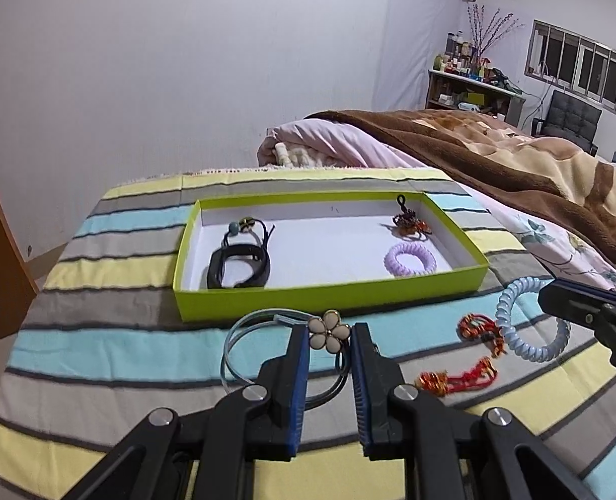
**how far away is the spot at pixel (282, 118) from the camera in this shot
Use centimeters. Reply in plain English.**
The spot at pixel (282, 118) sits about 145.4 cm away.

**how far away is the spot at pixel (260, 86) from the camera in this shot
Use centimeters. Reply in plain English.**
The spot at pixel (260, 86) sits about 128.4 cm away.

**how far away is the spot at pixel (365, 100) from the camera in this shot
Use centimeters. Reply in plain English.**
The spot at pixel (365, 100) sits about 175.4 cm away.

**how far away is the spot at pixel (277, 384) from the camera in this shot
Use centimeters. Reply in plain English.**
The spot at pixel (277, 384) sits about 8.0 cm away.

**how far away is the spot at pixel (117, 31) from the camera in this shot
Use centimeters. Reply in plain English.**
The spot at pixel (117, 31) sits about 75.3 cm away.

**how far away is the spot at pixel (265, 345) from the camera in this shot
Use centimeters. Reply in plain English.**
The spot at pixel (265, 345) sits about 22.0 cm away.

